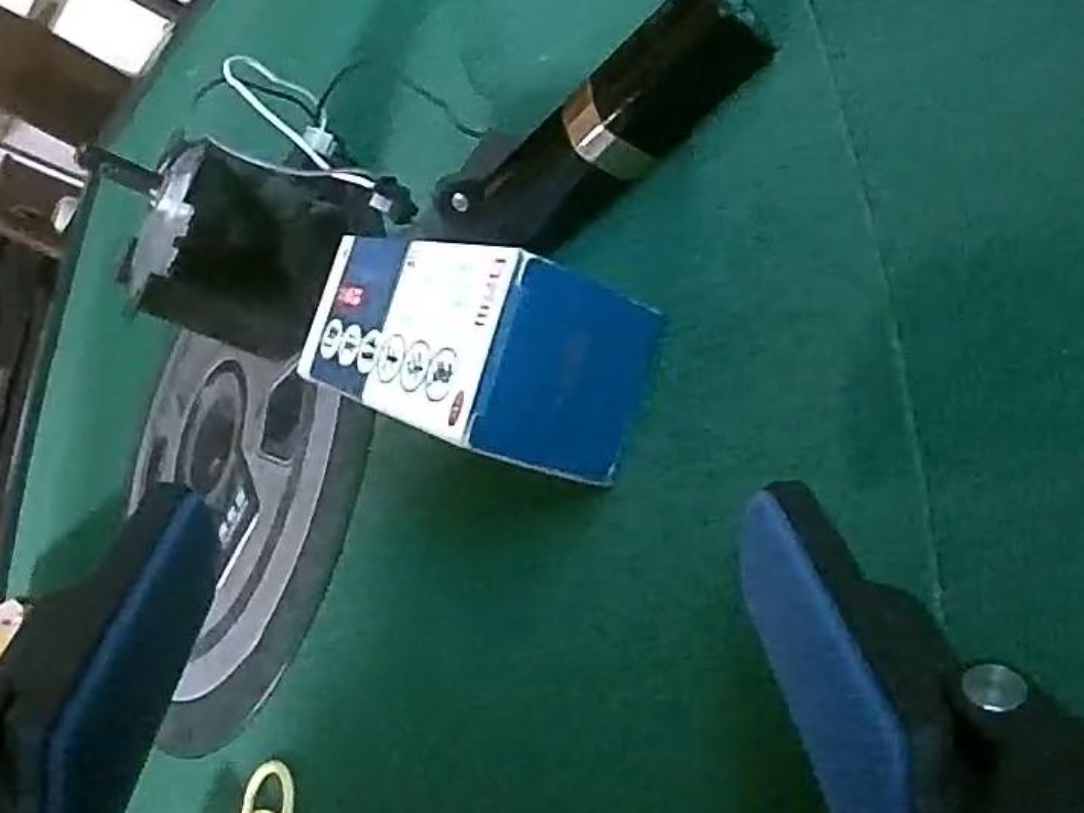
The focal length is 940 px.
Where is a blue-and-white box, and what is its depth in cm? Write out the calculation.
Pixel: (491, 351)
Endpoints: (447, 442), (518, 249)
Size in the image = √((518 - 447)² + (442 - 249)²) = 206 px
Physical size ≈ 3.4 cm
Distance from the camera = focal length · physical size / size in the image = 940 · 3.4 / 206 = 15.5 cm
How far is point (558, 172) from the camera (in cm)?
19.3
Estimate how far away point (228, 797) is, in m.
0.240
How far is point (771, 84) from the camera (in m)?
0.170
